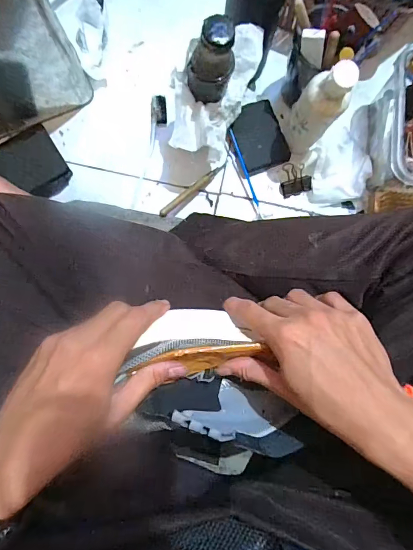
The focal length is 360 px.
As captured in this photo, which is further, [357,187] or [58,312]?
[357,187]

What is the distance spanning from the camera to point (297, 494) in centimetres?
33.8

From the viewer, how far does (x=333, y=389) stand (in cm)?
25.0

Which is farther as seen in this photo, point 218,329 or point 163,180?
point 163,180

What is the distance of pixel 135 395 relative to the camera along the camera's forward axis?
10.65 inches

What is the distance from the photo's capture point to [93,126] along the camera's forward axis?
509mm

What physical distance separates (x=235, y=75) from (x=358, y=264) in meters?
0.26

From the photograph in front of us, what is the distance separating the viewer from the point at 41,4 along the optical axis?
1.137 feet

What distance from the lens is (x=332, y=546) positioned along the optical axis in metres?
0.31

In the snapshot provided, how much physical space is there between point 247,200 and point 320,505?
0.36 meters

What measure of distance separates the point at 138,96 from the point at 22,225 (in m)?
0.30

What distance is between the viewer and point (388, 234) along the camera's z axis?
0.35 meters

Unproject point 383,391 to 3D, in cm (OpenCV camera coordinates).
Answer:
(12.3, 8.1, 25.0)

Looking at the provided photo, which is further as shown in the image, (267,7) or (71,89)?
(71,89)

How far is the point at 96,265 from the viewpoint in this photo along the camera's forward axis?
0.34 m

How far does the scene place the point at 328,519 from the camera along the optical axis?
0.32m

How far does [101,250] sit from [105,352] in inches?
5.11

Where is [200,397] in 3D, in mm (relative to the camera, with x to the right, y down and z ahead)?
(-5, 111, 326)

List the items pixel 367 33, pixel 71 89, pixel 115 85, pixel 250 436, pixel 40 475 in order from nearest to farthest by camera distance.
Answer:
pixel 40 475, pixel 250 436, pixel 367 33, pixel 71 89, pixel 115 85

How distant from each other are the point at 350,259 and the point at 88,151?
0.38m

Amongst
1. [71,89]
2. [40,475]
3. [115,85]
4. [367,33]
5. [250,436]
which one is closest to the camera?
[40,475]

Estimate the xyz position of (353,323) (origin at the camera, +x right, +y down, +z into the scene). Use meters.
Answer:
(0.113, 0.037, 0.275)

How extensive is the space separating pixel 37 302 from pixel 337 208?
1.330 ft
